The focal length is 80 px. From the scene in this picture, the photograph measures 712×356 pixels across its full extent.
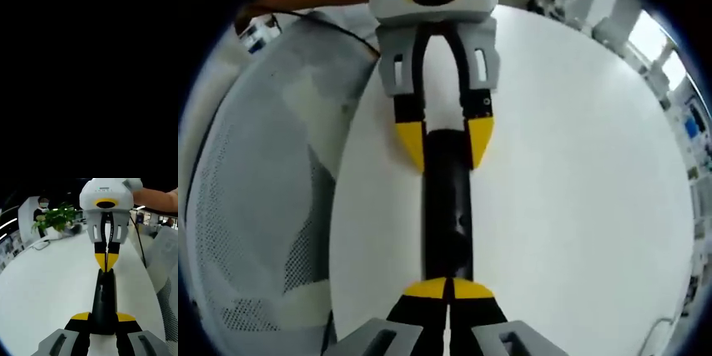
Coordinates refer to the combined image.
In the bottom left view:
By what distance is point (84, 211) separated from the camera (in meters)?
0.115

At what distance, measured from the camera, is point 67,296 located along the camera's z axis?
159 millimetres

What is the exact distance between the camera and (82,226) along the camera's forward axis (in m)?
1.071

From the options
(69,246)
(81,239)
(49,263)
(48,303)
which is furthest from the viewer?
(81,239)

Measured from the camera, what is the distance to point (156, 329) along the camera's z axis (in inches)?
2.42

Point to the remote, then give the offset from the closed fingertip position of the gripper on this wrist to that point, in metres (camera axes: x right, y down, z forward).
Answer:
(103, 300), offset (0.004, -0.004, 0.006)

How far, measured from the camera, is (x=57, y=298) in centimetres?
15.5

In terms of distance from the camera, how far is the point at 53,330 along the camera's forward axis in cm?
9.8

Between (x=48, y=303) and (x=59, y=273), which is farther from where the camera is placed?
(x=59, y=273)

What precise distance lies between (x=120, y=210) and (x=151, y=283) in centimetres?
17.7

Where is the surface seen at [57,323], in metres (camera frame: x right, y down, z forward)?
(-0.066, 0.100, 0.110)

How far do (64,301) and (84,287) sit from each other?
5.5 centimetres

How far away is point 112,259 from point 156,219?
485.0cm

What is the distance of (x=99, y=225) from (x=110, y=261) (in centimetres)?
7.5

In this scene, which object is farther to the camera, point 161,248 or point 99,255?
point 161,248

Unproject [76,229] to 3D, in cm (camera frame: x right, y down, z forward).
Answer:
(-12.6, -33.9, 64.1)

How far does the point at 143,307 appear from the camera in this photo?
0.105 m

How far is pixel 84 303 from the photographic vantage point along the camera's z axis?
0.461 feet
